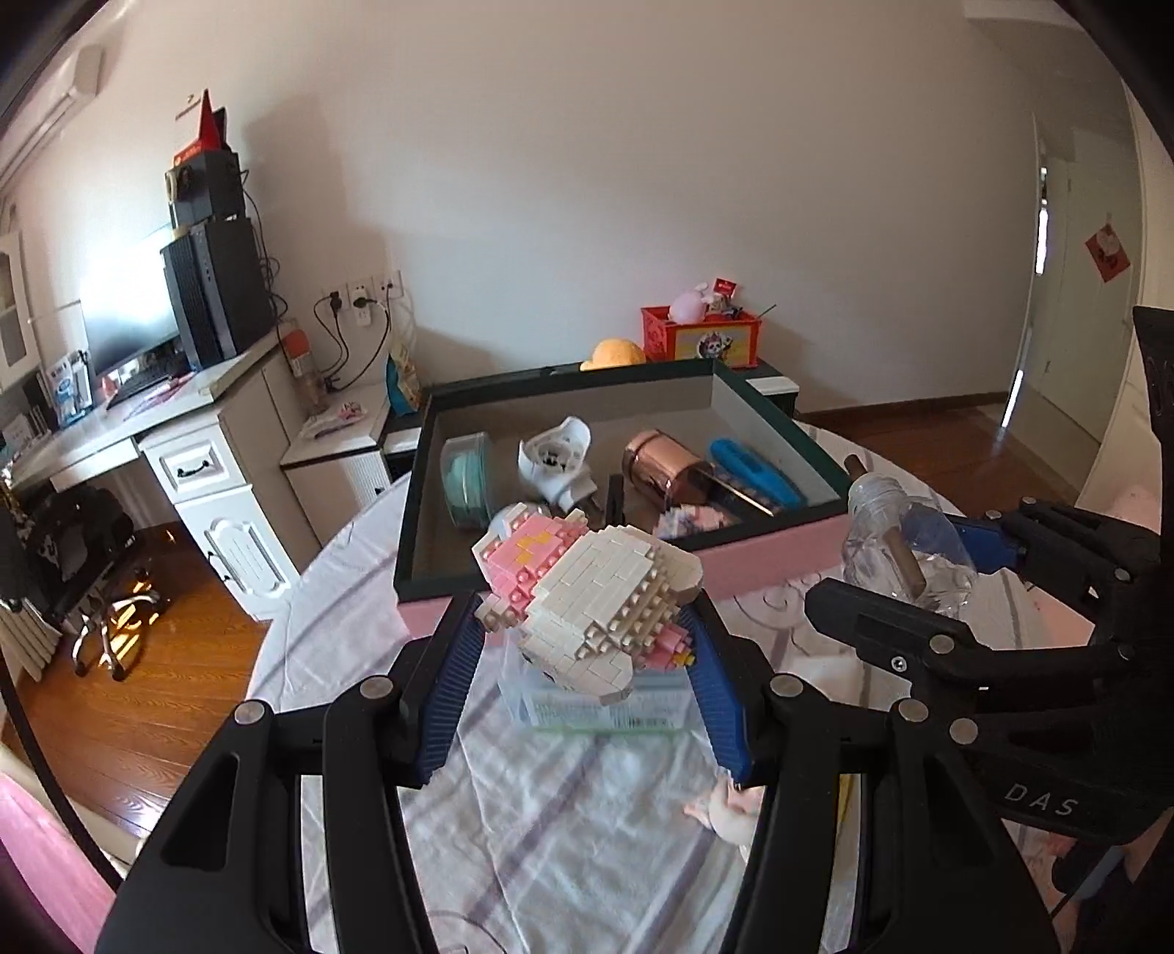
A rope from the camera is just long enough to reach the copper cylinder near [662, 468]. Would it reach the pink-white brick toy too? yes
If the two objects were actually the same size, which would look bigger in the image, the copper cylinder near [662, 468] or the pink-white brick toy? the pink-white brick toy
